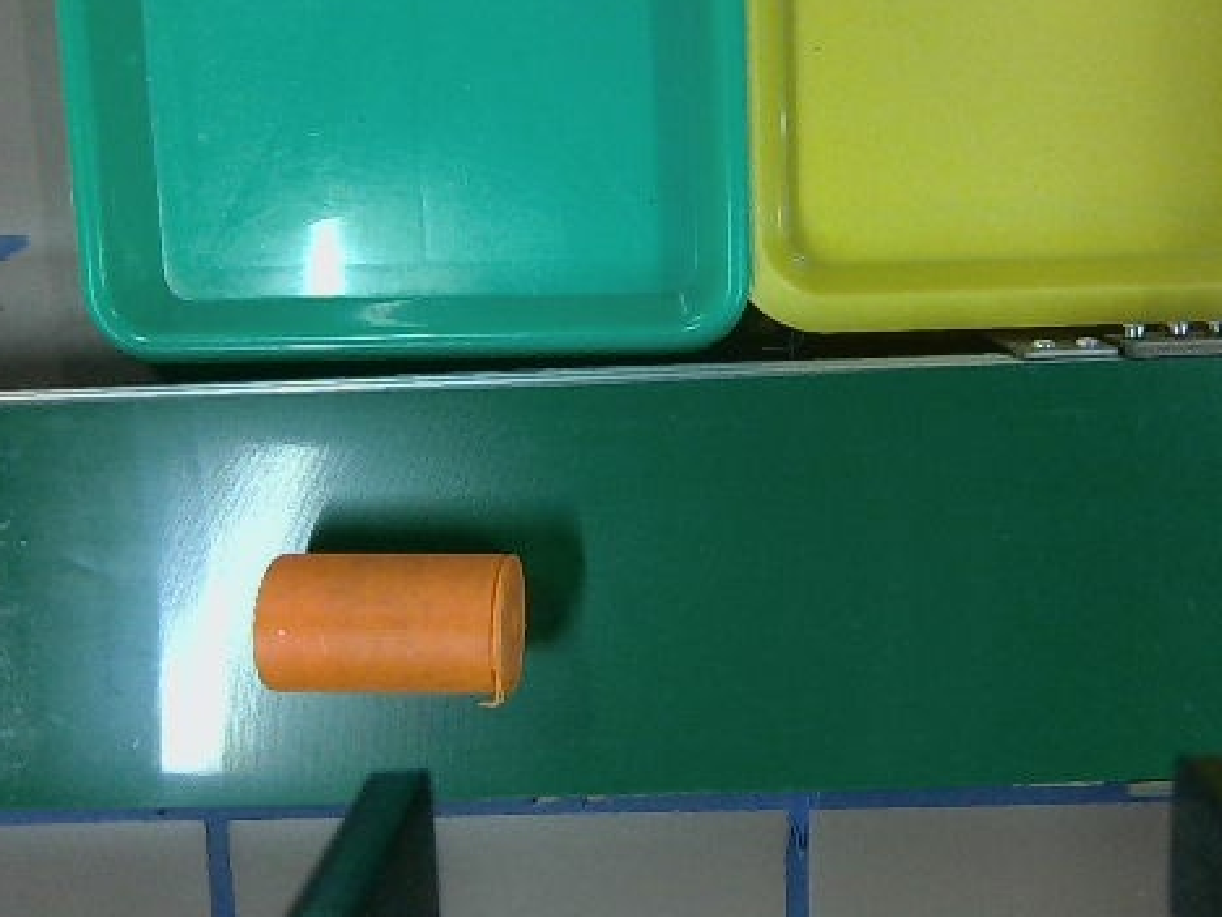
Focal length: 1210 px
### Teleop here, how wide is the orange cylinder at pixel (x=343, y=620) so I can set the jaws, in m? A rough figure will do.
0.04 m

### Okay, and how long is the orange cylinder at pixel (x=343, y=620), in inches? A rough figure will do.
3 in

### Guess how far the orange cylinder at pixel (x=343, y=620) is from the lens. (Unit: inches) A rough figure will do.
16 in

